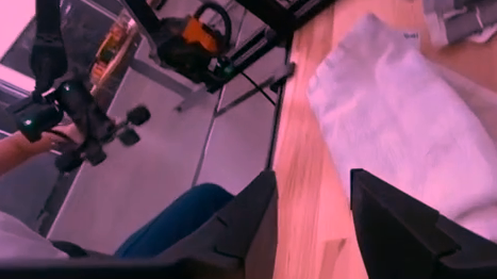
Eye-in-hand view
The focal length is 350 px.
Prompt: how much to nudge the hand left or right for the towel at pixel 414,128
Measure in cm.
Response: right: 9.3 centimetres

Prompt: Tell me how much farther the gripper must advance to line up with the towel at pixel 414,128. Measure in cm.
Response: approx. 15.9 centimetres

